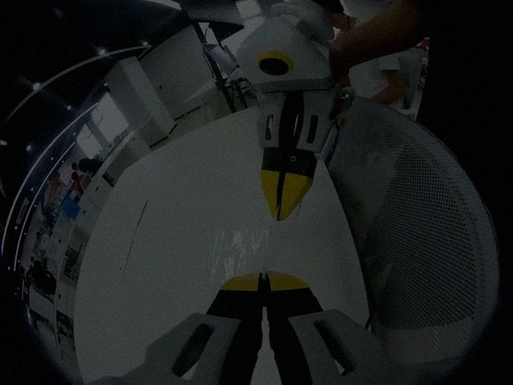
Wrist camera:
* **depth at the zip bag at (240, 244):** 0.3 metres
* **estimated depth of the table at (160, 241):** 0.4 metres
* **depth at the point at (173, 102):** 3.9 metres
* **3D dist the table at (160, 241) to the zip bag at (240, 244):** 0.2 metres
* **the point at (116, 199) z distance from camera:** 0.7 metres
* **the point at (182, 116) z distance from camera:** 4.2 metres
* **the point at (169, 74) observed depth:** 3.3 metres
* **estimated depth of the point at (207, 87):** 2.0 metres
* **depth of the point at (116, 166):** 2.4 metres
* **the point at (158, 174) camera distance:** 0.6 metres
